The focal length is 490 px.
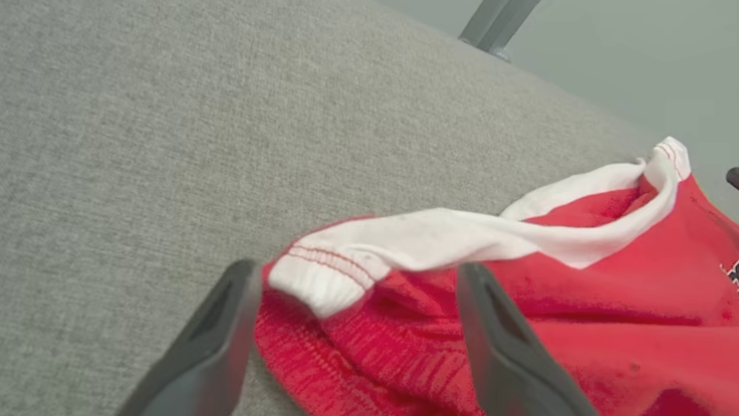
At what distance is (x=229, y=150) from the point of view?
0.564ft

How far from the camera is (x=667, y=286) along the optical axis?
20.4cm

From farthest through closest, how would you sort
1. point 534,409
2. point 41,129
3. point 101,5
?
point 101,5 > point 41,129 > point 534,409

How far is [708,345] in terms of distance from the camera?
16.5 centimetres

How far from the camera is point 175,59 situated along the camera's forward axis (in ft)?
0.62

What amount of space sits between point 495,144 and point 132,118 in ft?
0.56

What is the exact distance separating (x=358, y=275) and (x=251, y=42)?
5.33 inches

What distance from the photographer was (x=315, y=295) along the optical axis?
0.407 feet

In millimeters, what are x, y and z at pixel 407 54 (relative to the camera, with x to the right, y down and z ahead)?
(21, -83, 277)

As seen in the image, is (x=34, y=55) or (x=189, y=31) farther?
(x=189, y=31)

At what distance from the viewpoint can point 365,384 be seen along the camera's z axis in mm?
132

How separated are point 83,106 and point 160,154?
0.097ft

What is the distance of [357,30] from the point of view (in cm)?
26.9

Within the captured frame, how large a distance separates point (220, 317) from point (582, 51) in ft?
2.44

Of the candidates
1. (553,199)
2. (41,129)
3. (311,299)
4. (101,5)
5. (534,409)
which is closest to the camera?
(534,409)

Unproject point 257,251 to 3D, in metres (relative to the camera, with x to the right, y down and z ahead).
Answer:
(-0.035, 0.014, 0.152)

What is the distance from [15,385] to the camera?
0.10 meters

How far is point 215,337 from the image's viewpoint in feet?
0.26

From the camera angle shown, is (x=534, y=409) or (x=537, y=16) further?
(x=537, y=16)

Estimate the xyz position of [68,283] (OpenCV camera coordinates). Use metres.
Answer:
(-0.078, 0.020, 0.122)

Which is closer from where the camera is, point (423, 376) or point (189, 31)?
point (423, 376)
